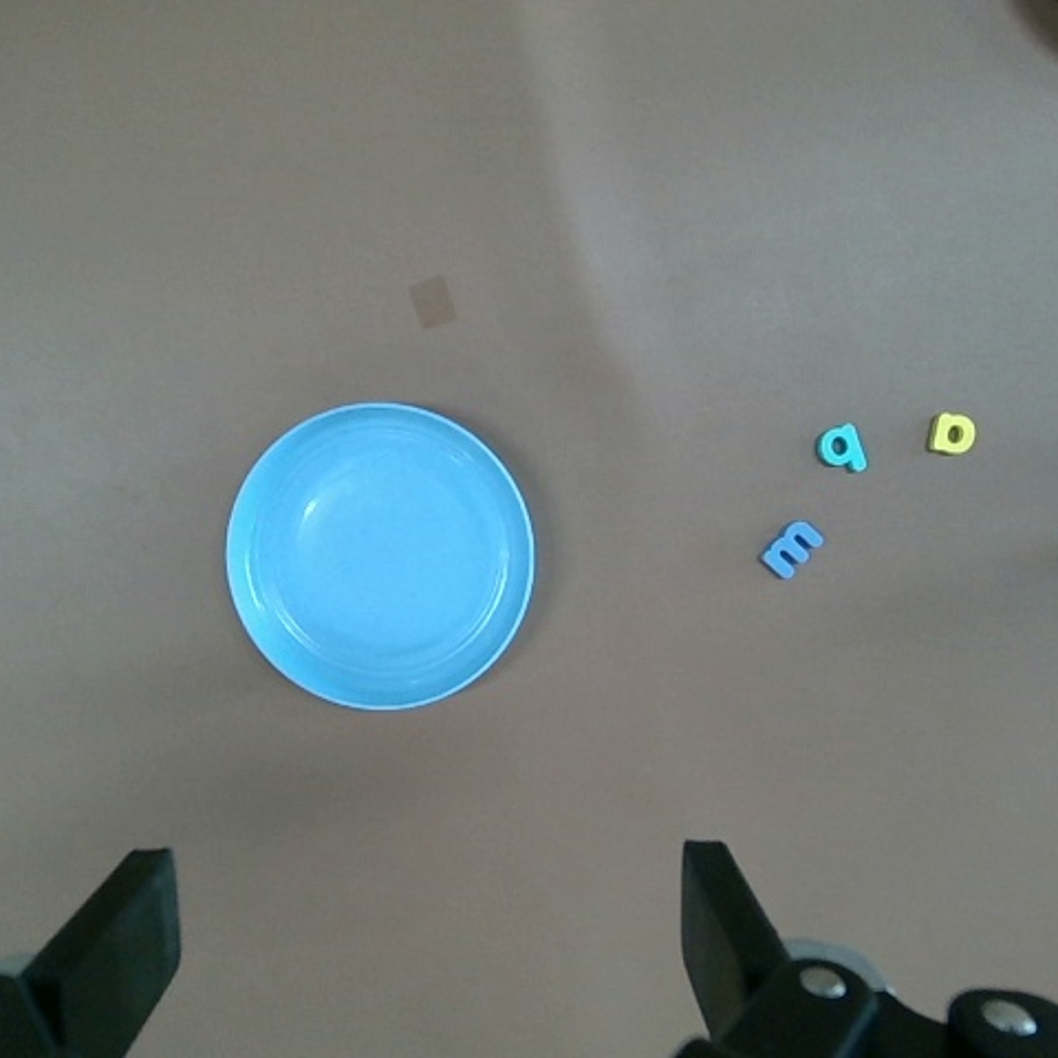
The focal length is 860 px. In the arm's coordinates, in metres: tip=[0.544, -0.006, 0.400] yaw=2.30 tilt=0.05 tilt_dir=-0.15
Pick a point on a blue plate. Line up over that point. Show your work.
Blue plate: at (380, 534)
Spot straight below the gripper: (495, 560)
Error right in the image ≈ -0.077 m
Error up in the image ≈ 0.018 m
Image right, in the arm's axes = (cos(yaw), sin(yaw)) = (cos(2.30), sin(2.30)) = (-0.666, 0.746)
Image up, in the arm's axes = (-sin(yaw), cos(yaw)) = (-0.746, -0.666)
Move = error right · image right + error up · image up = -0.077 · (-0.666, 0.746) + 0.018 · (-0.746, -0.666) = (0.038, -0.069) m
Target = tip + move = (0.544, -0.006) + (0.038, -0.069) = (0.582, -0.075) m
Length of the move = √(0.038² + (-0.069)²) = 0.079 m
Lined up before the move (within 0.02 m)? 0.079 ≥ 0.02, so no
